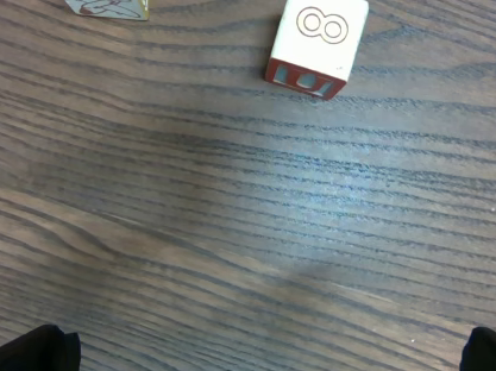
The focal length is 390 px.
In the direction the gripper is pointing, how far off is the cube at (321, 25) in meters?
around 0.084 m
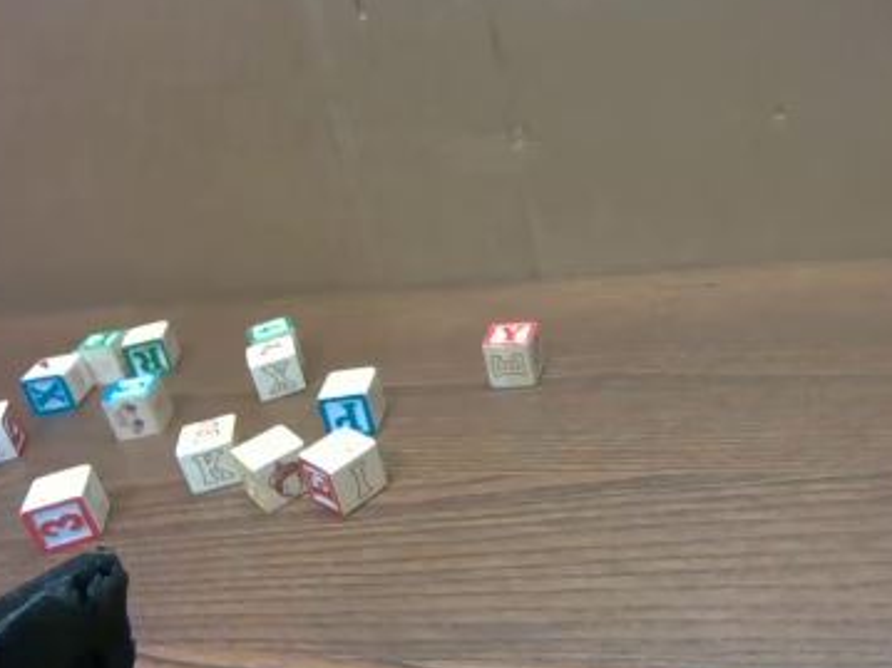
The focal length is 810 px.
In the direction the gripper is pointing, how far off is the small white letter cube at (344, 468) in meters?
around 0.266 m
